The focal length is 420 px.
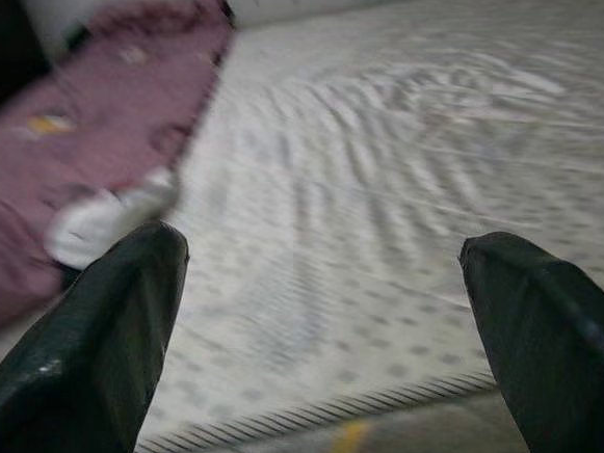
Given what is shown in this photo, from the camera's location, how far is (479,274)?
0.307 ft

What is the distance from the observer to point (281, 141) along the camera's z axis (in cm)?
53.0

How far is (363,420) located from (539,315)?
0.168 m

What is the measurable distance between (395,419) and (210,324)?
128 millimetres

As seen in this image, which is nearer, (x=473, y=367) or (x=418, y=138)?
(x=473, y=367)

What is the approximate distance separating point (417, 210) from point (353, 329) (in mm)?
143

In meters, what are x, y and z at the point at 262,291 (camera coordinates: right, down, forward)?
(-0.028, 0.046, 0.299)

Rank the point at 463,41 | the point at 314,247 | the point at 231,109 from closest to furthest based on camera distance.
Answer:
the point at 314,247
the point at 231,109
the point at 463,41

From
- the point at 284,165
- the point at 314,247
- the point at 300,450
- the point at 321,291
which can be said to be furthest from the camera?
the point at 284,165

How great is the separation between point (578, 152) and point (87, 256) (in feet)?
1.471

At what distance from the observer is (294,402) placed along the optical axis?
224mm

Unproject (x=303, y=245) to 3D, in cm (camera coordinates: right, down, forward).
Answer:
(0.1, 1.5, 33.9)

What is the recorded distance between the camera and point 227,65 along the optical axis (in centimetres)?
94.5

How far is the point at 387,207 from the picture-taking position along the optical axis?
370 millimetres

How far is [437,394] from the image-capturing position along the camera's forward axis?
8.70 inches

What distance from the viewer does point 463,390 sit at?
22.1 centimetres

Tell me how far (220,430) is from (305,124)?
1.409ft

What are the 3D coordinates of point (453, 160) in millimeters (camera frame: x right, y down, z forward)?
(151, -66, 425)

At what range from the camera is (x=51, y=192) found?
1.442 ft

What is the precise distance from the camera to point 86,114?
698mm

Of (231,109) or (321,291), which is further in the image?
(231,109)

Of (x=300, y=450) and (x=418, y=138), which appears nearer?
(x=300, y=450)

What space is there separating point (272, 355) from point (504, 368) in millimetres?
182
